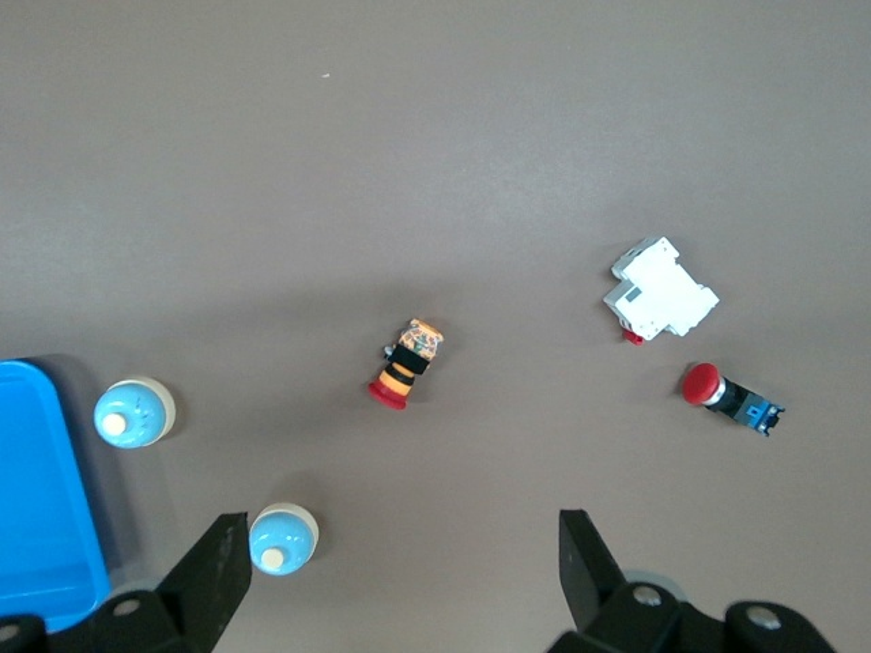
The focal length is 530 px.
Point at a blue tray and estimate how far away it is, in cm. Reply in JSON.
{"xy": [52, 565], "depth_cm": 51.7}
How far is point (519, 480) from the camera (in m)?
0.500
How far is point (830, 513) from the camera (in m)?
0.501
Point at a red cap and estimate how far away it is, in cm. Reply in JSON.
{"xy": [702, 380], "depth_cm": 45.2}
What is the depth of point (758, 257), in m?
0.461
